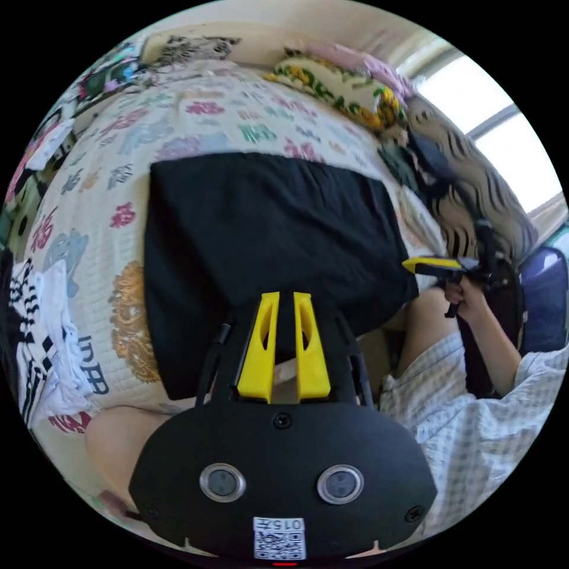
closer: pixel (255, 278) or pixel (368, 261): Pixel (255, 278).
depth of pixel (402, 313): 50.4 centimetres.
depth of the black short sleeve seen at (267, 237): 24.9 centimetres.
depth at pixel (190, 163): 21.7 centimetres.
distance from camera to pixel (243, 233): 23.7 centimetres.
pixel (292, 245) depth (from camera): 26.2 centimetres.
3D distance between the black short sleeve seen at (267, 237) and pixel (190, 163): 20.8 centimetres.
